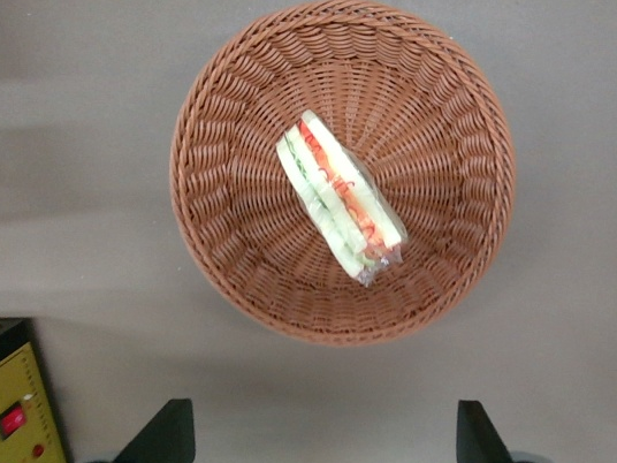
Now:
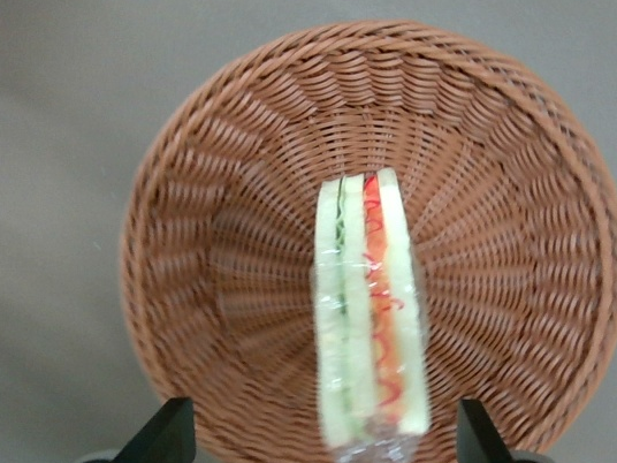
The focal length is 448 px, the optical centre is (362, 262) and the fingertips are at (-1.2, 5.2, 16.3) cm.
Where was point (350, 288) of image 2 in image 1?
[321, 192]
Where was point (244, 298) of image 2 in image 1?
[279, 244]
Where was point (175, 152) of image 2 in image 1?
[185, 182]
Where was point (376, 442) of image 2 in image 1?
[377, 260]
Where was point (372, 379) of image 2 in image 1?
[357, 230]
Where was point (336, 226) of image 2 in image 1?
[296, 164]
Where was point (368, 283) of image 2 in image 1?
[329, 183]
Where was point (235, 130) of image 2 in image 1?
[208, 147]
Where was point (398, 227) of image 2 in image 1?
[330, 142]
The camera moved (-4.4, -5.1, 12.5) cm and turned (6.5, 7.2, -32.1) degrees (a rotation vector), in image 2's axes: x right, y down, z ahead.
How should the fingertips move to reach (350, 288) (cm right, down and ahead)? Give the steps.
In image 1: (321, 192)
Lens distortion: small
With the camera's turn undone = (321, 192) rotated by (-6.5, -7.2, 32.1) degrees = (297, 214)
Parallax in y = 214 - 288 = -74 px
Pixels from centre = 214 - 262 = -48 px
Depth = (focal length · move down - pixels from centre · move ahead) / parallax = (448 · (-5.1) - (-48) · 12.5) / (-74) = (-2284.8 - (-600)) / (-74) = -1684.8 / (-74) = 22.8 cm
Right of the camera = (x - centre x) · depth / focal length = (350 - 362) · 22.8 / 448 = -0.6 cm
Down from the camera = (y - centre y) · depth / focal length = (288 - 262) · 22.8 / 448 = 1.3 cm
From the fingertips = (right, down, depth) - fingertips = (-0.6, 1.3, 22.8) - (-1.2, 5.2, 16.3) = (0.6, -3.9, 6.5) cm
Is that point where the fingertips would close? no
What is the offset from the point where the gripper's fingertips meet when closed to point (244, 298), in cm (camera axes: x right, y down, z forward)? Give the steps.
In image 1: (279, 244)
Lens distortion: small
With the camera's turn undone = (279, 244) rotated by (-6.5, -7.2, 32.1) degrees = (232, 234)
Parallax in y = 234 - 298 = -64 px
Pixels from centre = 234 - 262 = -28 px
Depth = (focal length · move down - pixels from centre · move ahead) / parallax = (448 · (-5.1) - (-28) · 12.5) / (-64) = (-2284.8 - (-350)) / (-64) = -1934.8 / (-64) = 30.2 cm
Right of the camera = (x - centre x) · depth / focal length = (244 - 362) · 30.2 / 448 = -8.0 cm
Down from the camera = (y - centre y) · depth / focal length = (298 - 262) · 30.2 / 448 = 2.4 cm
From the fingertips = (right, down, depth) - fingertips = (-8.0, 2.4, 30.2) - (-1.2, 5.2, 16.3) = (-6.8, -2.8, 13.9) cm
Is that point where the fingertips would close? no
